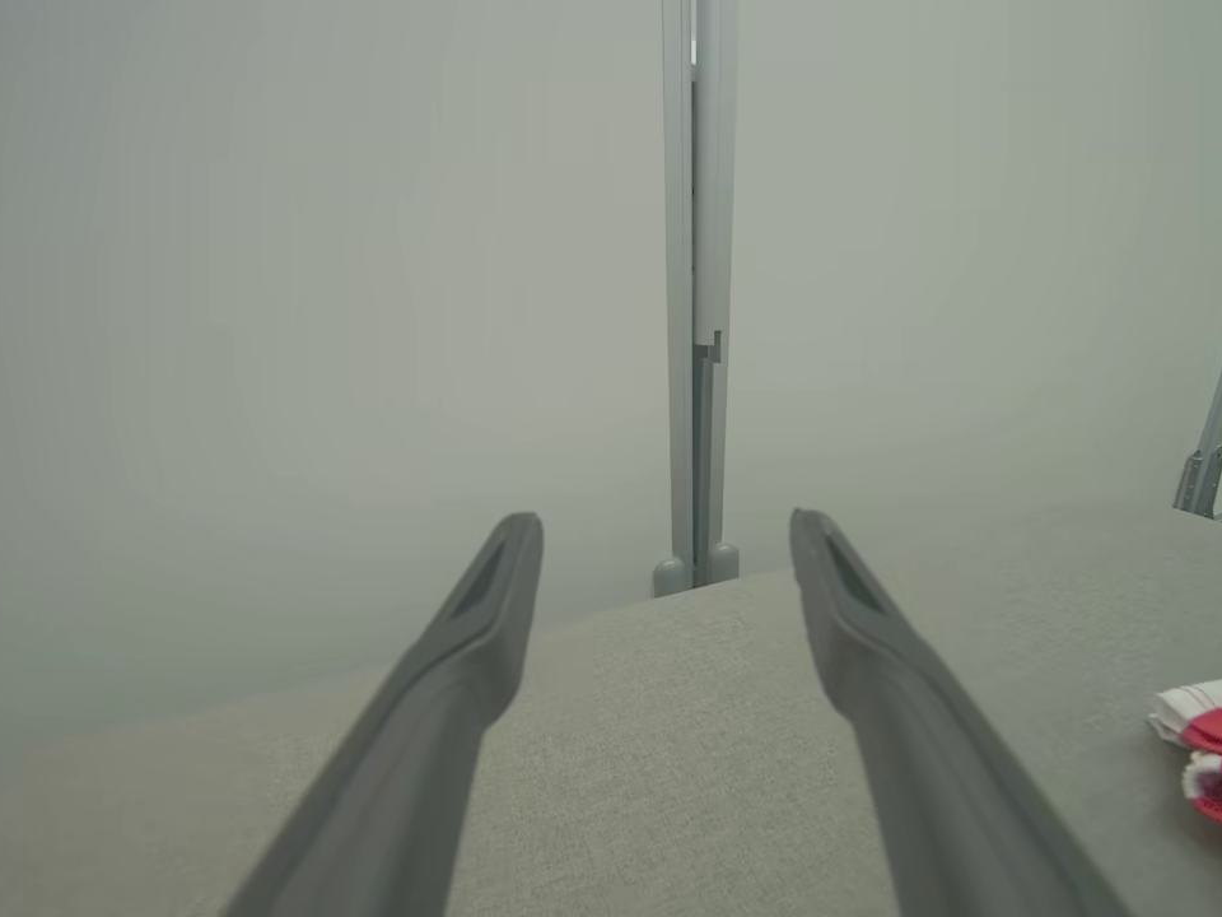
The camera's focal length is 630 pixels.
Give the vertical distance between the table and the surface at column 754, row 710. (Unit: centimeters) 0.0 cm
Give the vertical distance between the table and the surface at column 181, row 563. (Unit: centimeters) 0.0 cm
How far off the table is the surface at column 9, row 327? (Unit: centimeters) 20.9 cm
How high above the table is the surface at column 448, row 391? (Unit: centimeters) 12.3 cm
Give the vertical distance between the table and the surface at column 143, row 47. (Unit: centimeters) 39.2 cm
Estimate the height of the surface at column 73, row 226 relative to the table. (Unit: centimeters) 27.6 cm
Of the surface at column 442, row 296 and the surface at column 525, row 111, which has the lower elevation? The surface at column 442, row 296
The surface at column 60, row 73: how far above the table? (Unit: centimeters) 37.6 cm
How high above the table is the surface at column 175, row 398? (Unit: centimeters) 14.3 cm
